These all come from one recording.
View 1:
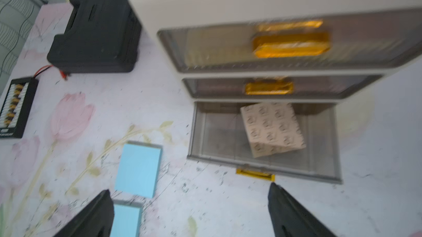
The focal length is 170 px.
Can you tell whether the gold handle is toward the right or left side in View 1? right
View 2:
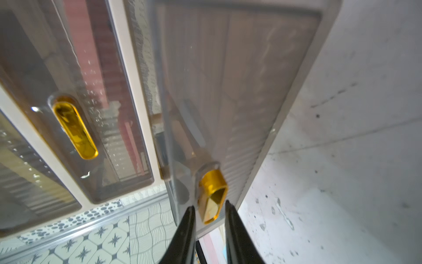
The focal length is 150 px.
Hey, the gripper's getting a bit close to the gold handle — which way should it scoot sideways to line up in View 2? left
